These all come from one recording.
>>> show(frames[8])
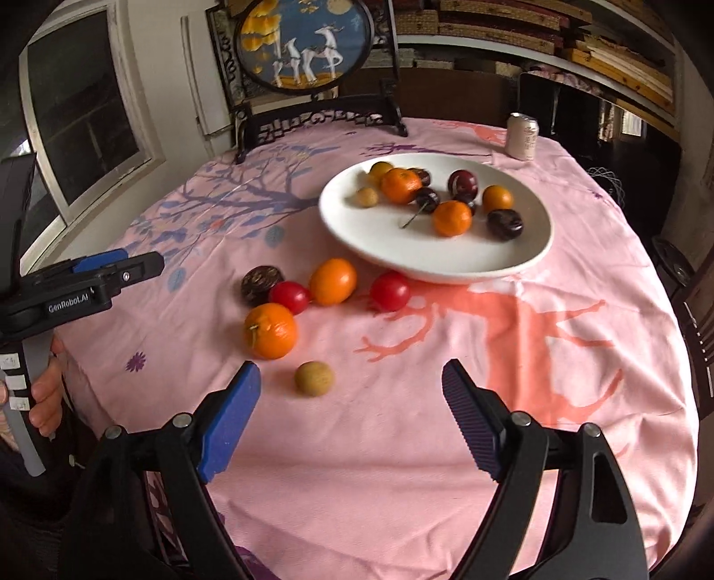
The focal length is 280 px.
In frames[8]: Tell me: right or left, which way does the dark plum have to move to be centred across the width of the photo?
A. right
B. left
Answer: B
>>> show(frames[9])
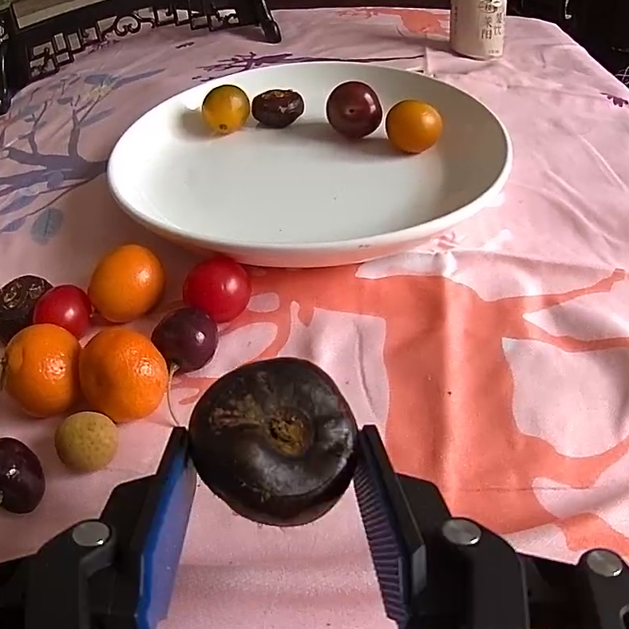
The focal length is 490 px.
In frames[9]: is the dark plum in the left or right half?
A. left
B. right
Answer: A
